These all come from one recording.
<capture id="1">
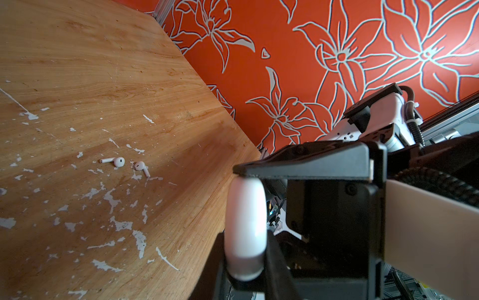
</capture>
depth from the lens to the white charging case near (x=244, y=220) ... 74 mm
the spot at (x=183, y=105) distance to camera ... 525 mm
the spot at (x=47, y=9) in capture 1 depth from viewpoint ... 354 mm
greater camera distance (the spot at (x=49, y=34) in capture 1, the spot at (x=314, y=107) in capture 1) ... The spot at (x=314, y=107) in capture 1
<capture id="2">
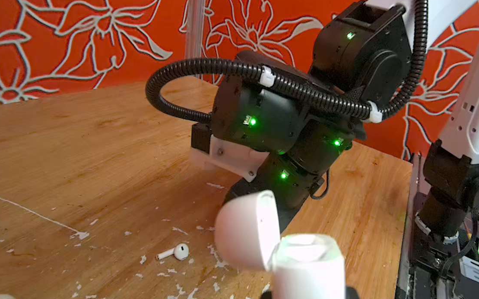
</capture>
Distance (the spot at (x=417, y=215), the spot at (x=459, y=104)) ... 198 mm
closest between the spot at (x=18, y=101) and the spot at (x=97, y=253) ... The spot at (x=97, y=253)
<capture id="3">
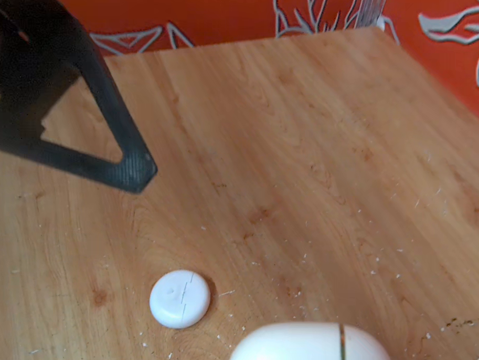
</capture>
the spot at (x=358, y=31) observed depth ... 702 mm
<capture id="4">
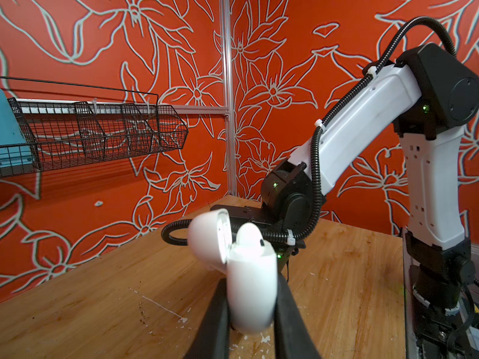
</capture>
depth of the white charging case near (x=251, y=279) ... 74 mm
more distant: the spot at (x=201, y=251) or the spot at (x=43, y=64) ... The spot at (x=43, y=64)
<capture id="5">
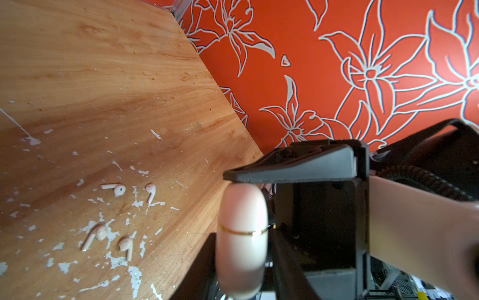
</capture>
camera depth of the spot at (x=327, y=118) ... 651 mm
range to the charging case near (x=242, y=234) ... 76 mm
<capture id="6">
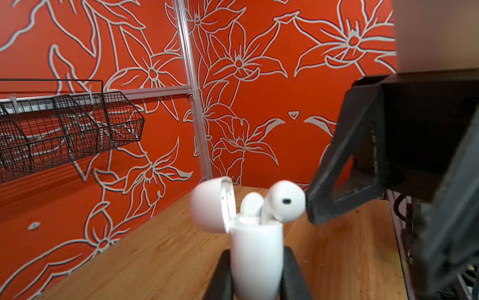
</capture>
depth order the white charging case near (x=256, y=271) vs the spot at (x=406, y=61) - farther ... The spot at (x=406, y=61)
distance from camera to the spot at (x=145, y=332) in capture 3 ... 311 mm
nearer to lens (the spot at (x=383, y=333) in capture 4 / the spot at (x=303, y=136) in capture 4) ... The spot at (x=383, y=333) in capture 4
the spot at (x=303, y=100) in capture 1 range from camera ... 708 mm
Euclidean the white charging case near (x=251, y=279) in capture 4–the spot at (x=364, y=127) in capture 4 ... 260 mm
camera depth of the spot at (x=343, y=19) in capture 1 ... 583 mm
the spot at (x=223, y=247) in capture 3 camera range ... 367 mm
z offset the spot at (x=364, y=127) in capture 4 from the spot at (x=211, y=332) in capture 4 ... 187 mm
